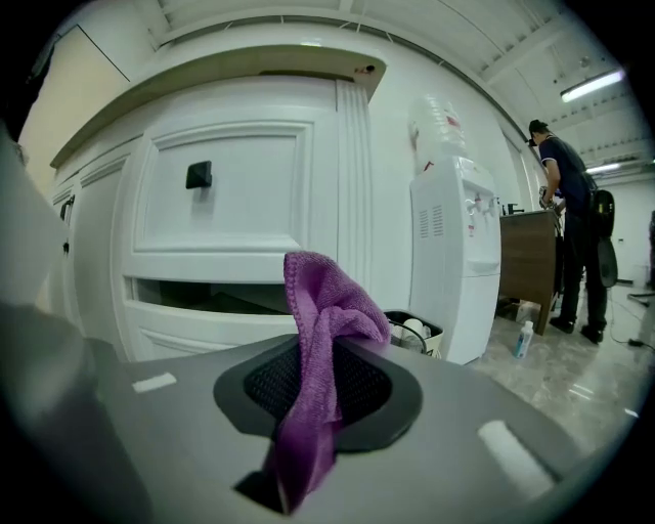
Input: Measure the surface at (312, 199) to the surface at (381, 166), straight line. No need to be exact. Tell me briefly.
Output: The distance is about 27 in.
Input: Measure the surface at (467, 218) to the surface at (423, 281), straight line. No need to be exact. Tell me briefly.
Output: The distance is about 12 in.
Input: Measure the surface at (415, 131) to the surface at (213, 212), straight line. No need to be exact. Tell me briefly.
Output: The distance is about 38 in.
